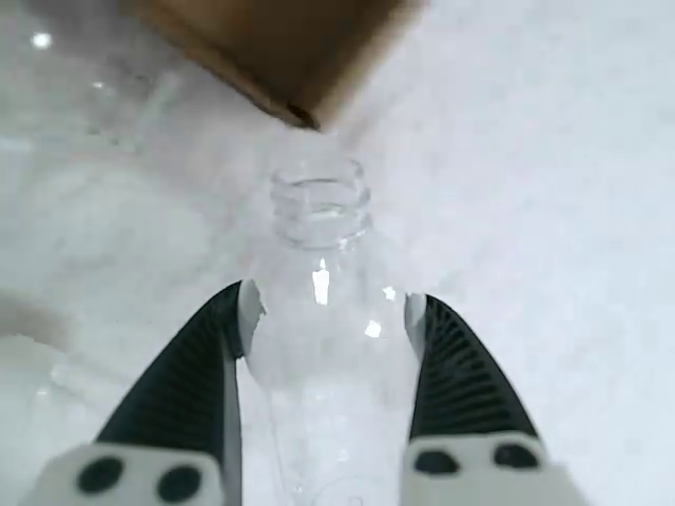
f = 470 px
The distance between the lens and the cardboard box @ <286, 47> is 151 millimetres.
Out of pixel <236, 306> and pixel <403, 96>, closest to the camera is pixel <236, 306>.
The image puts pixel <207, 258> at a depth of 163 millimetres.
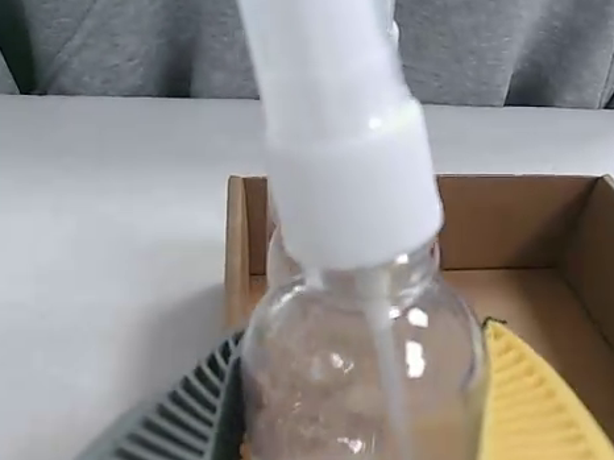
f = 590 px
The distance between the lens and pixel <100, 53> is 415 millimetres.
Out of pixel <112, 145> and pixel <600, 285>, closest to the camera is pixel <600, 285>.
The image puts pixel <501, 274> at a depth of 305 millimetres.
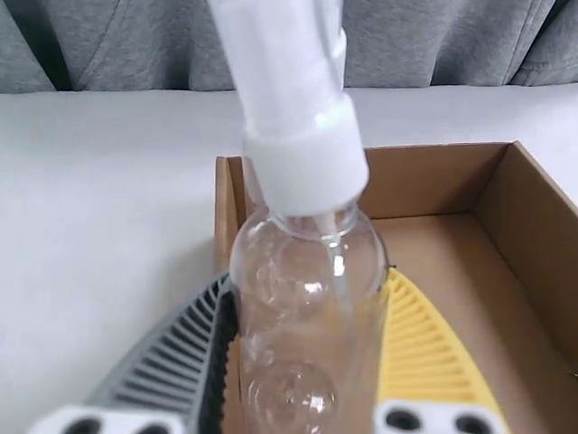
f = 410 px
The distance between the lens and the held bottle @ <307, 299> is 102 millimetres.
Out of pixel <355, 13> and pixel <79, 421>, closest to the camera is pixel <79, 421>.
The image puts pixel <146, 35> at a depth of 355 millimetres.
